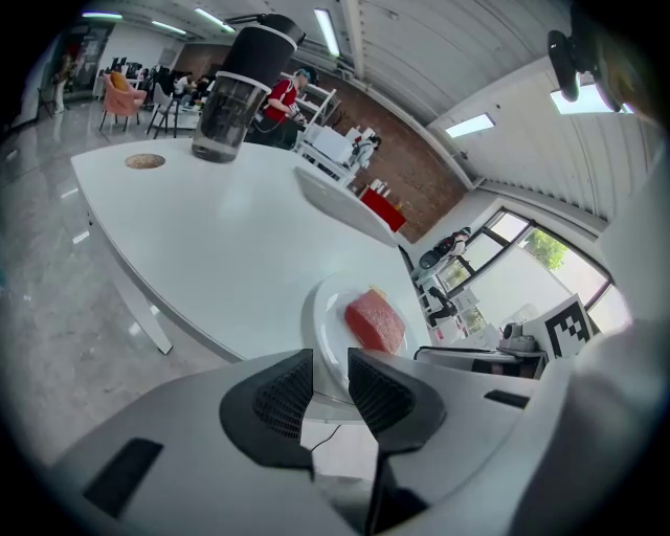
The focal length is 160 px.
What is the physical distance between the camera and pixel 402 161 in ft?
10.258

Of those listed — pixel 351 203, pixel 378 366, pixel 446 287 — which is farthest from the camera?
pixel 446 287

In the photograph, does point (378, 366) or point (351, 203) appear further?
point (351, 203)

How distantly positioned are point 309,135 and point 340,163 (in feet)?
1.945

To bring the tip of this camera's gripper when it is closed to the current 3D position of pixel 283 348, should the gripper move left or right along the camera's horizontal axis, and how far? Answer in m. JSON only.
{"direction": "left", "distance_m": 0.043}

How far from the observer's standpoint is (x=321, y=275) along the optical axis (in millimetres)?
179

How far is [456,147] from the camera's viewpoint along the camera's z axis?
2.408m

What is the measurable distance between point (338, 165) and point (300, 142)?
42.9 centimetres

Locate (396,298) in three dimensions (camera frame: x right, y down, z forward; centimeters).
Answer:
(10.8, 5.0, 26.2)

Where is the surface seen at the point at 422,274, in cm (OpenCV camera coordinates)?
(175.5, 9.1, 291.3)

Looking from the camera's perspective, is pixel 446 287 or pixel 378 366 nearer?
pixel 378 366

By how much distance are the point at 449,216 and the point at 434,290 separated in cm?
261.5

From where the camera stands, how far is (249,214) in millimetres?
170

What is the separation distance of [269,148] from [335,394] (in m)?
0.668

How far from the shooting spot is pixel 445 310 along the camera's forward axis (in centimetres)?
178.0

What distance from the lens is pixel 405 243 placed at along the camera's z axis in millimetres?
4179

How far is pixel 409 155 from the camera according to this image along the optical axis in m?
3.015

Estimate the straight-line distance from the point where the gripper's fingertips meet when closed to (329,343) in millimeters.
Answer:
13

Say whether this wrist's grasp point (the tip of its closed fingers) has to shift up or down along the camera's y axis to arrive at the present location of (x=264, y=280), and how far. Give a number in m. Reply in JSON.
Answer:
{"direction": "up", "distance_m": 0.045}

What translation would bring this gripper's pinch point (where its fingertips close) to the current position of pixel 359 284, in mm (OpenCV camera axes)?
(24, -36, 86)

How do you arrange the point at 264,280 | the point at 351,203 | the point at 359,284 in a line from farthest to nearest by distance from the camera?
the point at 351,203
the point at 359,284
the point at 264,280

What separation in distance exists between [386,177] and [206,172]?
4114 millimetres

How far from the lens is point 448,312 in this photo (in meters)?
1.756

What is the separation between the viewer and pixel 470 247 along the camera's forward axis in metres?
2.727

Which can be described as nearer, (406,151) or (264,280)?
(264,280)

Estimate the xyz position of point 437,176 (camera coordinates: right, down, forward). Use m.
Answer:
(2.490, -2.279, 3.109)

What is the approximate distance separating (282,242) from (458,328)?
7.173 ft
